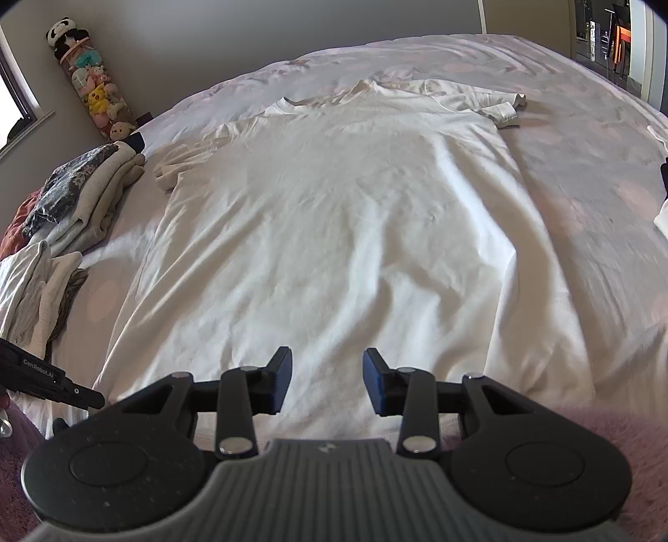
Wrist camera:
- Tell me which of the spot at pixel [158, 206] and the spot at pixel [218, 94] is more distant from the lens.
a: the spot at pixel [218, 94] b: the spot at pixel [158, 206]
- a: the spot at pixel [218, 94]
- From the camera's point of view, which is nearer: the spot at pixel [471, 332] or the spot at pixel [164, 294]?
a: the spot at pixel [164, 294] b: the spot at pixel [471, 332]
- b: the spot at pixel [471, 332]
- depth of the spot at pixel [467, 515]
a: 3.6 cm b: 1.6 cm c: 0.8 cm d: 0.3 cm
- a: 3.6 cm
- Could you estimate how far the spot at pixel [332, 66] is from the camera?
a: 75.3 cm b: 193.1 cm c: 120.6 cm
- a: 75.3 cm
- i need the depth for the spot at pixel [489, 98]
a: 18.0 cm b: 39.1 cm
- b: 39.1 cm
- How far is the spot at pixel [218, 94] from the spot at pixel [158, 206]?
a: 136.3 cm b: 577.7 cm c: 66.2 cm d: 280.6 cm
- c: 66.2 cm
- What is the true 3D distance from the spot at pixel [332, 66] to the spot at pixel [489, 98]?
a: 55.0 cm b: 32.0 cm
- a: 55.0 cm
